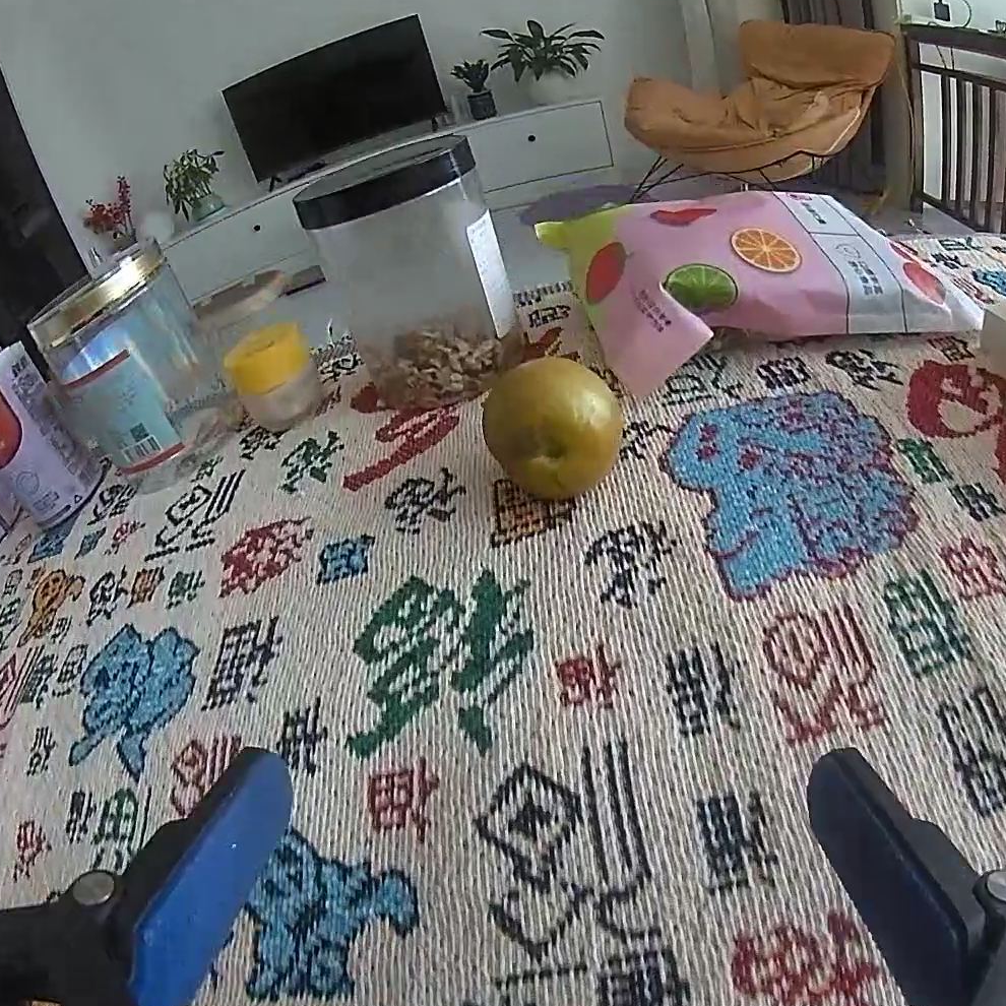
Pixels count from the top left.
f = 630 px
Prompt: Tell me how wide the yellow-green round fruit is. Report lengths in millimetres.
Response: 45

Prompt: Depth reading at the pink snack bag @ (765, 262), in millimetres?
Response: 235

